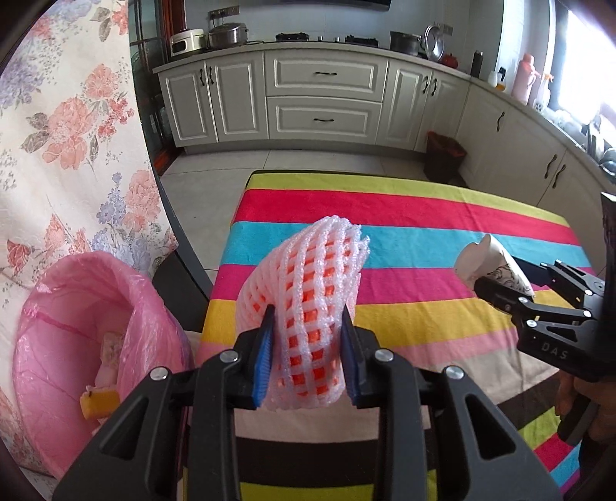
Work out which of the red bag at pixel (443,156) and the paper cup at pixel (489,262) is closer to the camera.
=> The paper cup
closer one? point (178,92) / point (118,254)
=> Point (118,254)
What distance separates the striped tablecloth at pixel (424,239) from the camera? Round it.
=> Roughly 28 cm
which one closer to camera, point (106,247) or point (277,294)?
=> Point (277,294)
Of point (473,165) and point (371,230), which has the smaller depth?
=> Point (371,230)
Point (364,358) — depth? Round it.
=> Roughly 8 cm
